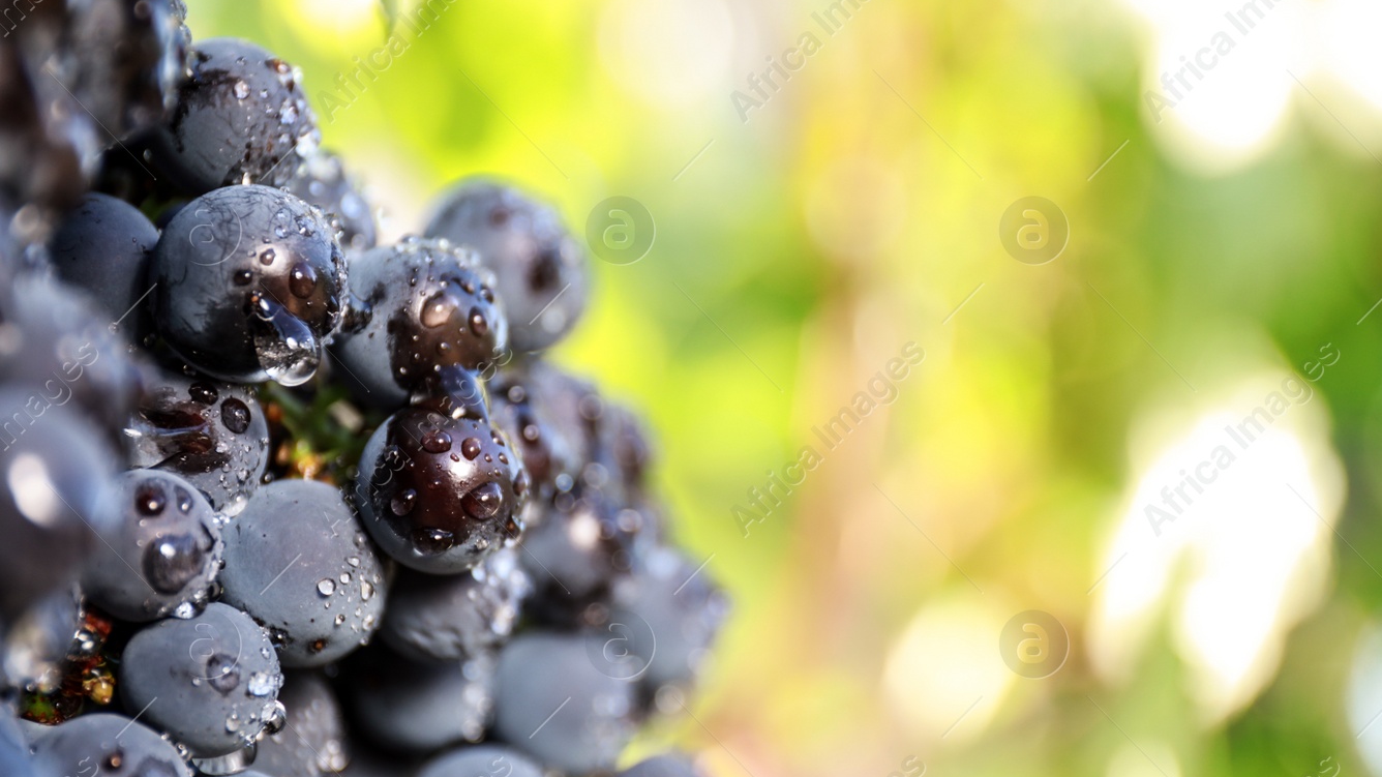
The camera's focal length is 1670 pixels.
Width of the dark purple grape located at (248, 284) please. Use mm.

~16 millimetres

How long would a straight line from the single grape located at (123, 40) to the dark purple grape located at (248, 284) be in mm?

~20 millimetres

